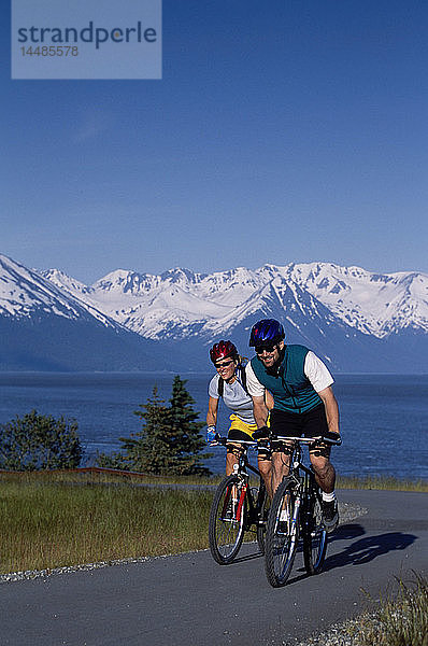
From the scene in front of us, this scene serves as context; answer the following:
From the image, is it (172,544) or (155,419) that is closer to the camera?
(172,544)

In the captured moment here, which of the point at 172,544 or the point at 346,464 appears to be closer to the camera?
the point at 172,544

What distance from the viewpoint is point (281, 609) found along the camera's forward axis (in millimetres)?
6336

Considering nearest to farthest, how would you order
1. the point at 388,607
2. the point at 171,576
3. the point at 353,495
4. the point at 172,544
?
the point at 388,607, the point at 171,576, the point at 172,544, the point at 353,495

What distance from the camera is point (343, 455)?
66.8m

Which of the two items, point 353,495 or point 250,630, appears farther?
point 353,495

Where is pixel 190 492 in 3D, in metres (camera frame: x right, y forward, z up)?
(-0.37, 14.86, -2.70)

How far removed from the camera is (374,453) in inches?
2758

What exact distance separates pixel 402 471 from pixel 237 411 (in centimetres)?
5068

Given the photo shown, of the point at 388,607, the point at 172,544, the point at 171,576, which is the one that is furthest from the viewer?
the point at 172,544

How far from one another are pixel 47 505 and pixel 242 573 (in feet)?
19.3

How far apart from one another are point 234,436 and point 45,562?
2108mm

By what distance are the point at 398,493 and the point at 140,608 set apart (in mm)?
13461

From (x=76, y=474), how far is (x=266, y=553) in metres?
17.6

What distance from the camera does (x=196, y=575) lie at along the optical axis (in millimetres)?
7641

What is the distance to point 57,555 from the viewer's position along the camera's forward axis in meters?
8.63

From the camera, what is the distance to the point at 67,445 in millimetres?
49500

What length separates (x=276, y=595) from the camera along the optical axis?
682 cm

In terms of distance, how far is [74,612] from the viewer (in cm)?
618

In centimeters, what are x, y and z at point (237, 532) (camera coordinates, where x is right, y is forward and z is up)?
(20, 823, -185)

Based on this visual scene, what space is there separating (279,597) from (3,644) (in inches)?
87.4

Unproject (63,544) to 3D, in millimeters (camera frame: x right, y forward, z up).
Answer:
(-1511, 9391, -2226)

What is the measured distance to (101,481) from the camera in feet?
65.8
